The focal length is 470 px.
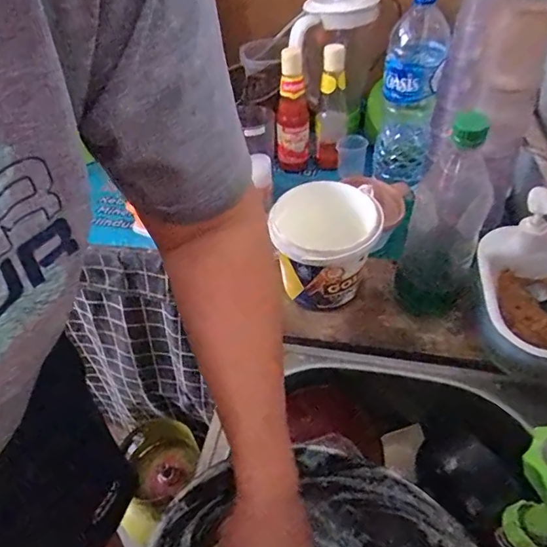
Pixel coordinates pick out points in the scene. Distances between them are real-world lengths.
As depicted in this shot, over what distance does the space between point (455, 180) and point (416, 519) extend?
1.140ft

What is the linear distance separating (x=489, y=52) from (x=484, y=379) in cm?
37.0

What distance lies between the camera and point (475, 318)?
0.557m

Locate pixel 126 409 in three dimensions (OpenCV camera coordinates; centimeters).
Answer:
(-33.2, 30.6, 103.3)

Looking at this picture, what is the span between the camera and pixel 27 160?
212 mm

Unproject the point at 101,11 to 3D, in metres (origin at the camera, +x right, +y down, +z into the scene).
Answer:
(-0.077, -0.117, 0.204)

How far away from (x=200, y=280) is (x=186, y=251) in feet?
0.085

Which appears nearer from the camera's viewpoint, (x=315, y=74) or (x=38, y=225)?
(x=38, y=225)

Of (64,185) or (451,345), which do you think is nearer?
(64,185)

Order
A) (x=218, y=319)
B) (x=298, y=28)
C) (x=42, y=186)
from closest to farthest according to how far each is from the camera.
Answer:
(x=42, y=186), (x=218, y=319), (x=298, y=28)

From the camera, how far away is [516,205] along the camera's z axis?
569 millimetres

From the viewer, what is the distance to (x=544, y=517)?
293 millimetres

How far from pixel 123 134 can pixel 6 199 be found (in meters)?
0.076

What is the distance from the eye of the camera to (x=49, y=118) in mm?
208

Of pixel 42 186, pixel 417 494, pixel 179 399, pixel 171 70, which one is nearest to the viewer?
pixel 42 186

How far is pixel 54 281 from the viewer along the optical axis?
25.5 centimetres

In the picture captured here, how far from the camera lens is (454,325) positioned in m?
0.587

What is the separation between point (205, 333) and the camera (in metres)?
0.384

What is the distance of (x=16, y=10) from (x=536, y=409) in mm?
585

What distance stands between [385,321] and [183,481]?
0.661 m

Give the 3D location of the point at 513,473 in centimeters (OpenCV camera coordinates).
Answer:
(24.7, 20.8, 49.7)

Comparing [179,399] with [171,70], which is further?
[179,399]

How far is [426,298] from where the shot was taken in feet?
1.970
